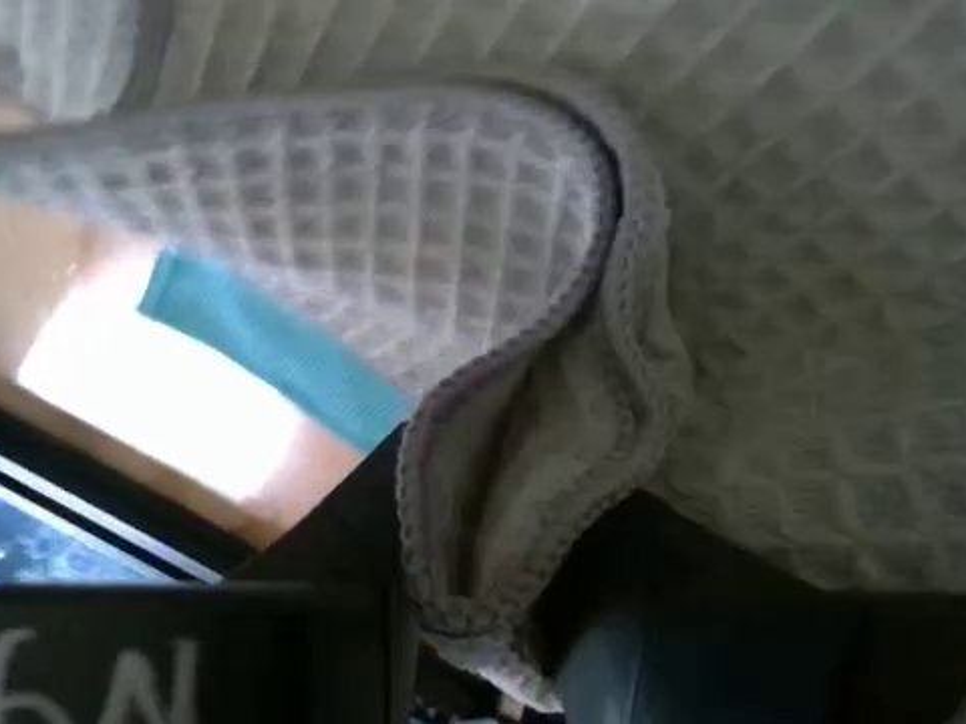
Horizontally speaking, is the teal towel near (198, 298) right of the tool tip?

no

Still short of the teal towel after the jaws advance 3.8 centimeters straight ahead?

yes

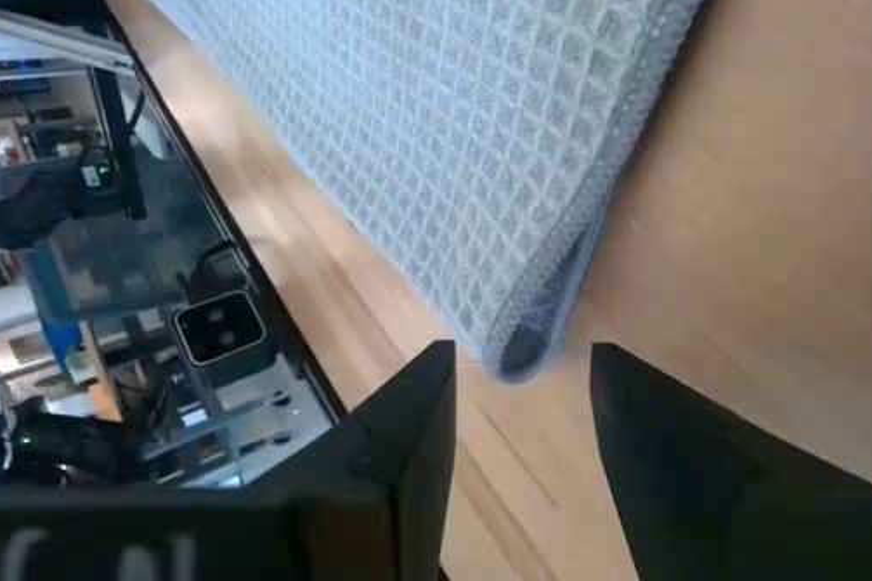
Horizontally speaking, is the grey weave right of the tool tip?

no

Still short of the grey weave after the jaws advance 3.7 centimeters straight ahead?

yes

